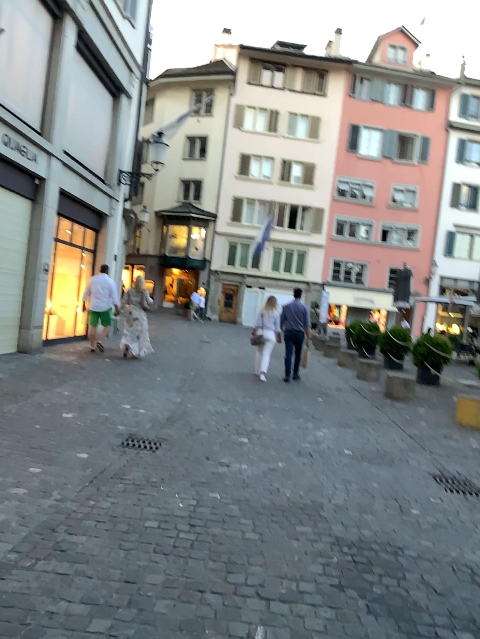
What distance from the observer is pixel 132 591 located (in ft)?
7.97

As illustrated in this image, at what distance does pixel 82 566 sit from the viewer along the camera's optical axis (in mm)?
2598

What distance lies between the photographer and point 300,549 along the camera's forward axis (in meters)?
3.03

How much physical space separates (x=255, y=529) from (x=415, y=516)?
1.35 metres

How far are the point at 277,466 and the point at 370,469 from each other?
949mm

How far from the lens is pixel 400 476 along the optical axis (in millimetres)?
4859

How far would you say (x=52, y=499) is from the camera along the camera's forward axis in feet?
11.1

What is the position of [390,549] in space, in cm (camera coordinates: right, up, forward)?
(91, -143, 320)

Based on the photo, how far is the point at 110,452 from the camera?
14.8 ft

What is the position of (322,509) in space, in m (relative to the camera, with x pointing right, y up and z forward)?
(0.59, -1.38, 3.72)

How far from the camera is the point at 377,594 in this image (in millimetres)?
2637

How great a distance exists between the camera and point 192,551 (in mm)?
2852

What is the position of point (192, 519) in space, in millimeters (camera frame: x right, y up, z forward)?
(-288, -1280, 3279)

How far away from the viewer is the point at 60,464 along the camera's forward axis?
406 cm
